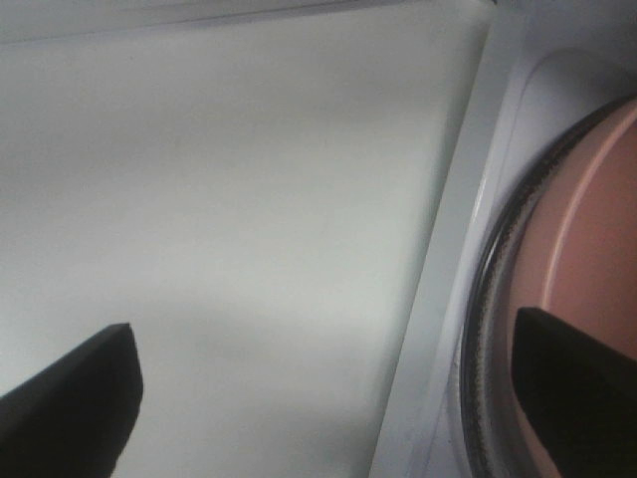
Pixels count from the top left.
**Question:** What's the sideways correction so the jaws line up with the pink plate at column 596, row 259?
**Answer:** Right by 12.1 centimeters

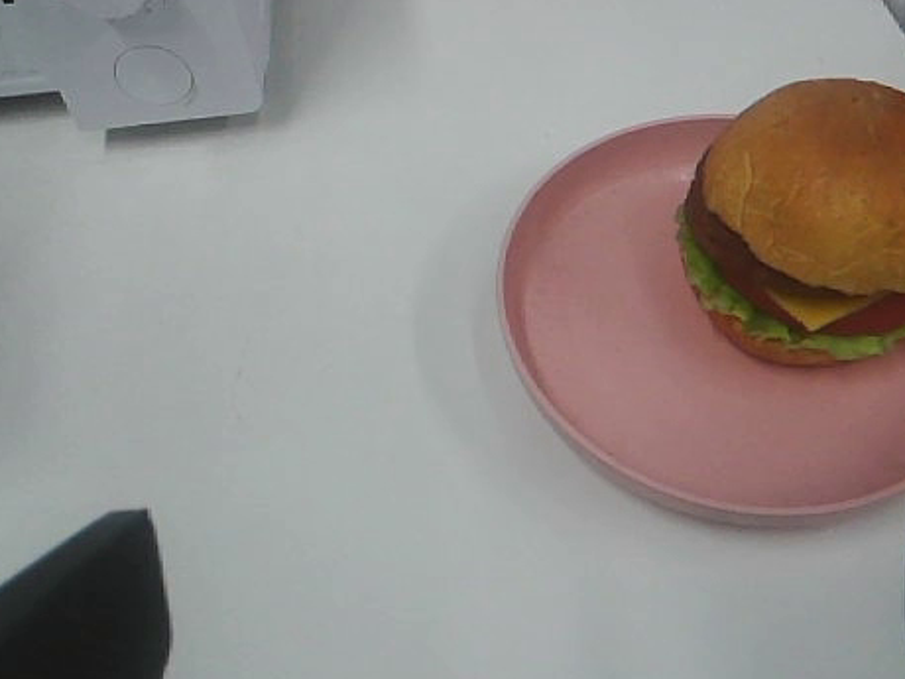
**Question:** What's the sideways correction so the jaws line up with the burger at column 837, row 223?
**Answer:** Right by 11.8 centimeters

